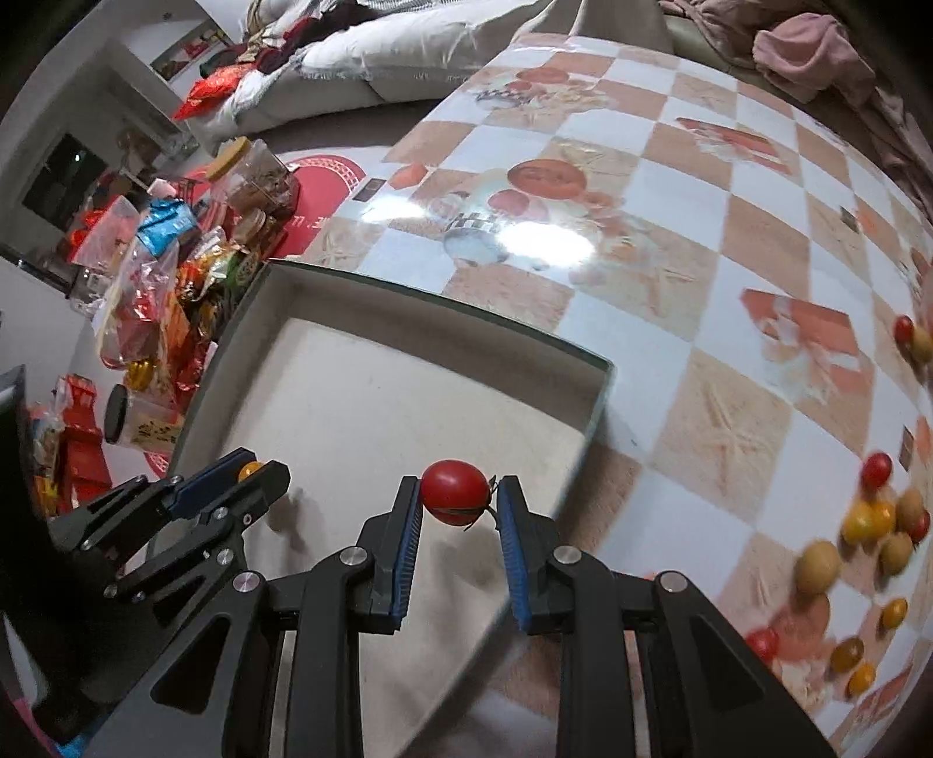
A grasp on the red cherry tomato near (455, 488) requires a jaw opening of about 0.02 meters.
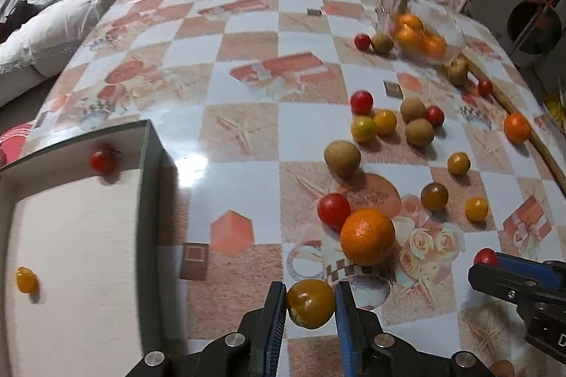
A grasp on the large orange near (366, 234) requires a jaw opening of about 0.03 meters.
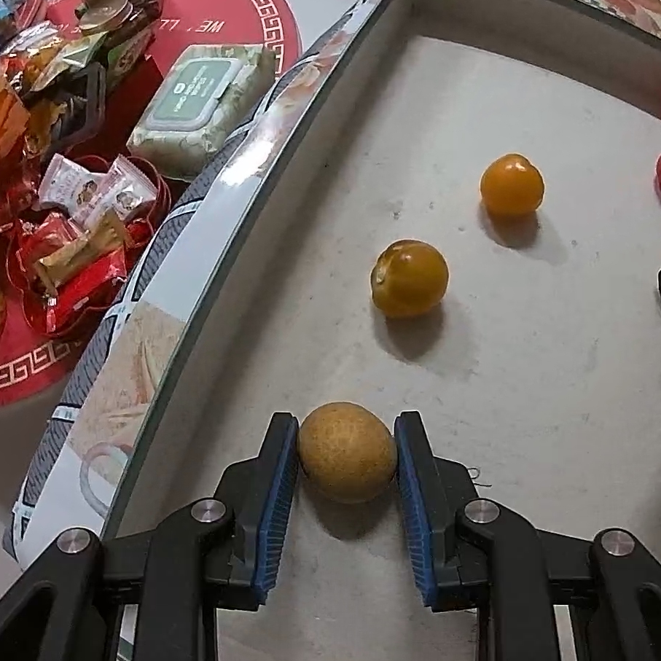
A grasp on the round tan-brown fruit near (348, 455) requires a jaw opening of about 0.02 meters.
